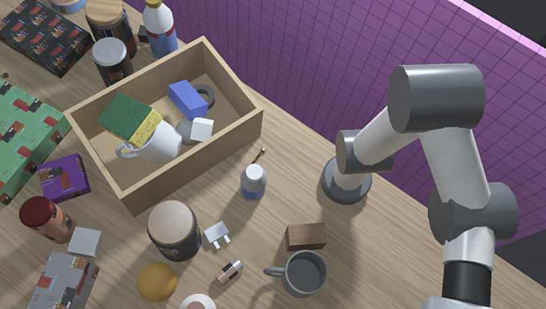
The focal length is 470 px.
<question>Work out how far the block located at (201, 129) is from the camera's viewpoint. (Unit: cm) A rough figure will do.</question>
<answer>About 88 cm.</answer>
<question>Work out how far the can located at (47, 219) is from the camera's viewpoint. (Unit: cm) A rough figure will do.</question>
<answer>About 76 cm.</answer>
<question>Work out how far the bottle located at (159, 26) is from the camera's viewpoint. (Unit: cm) A rough figure will do.</question>
<answer>About 92 cm.</answer>
<question>Work out how far the box located at (63, 178) is from the camera's viewpoint. (Unit: cm) A rough figure will do.</question>
<answer>About 89 cm.</answer>
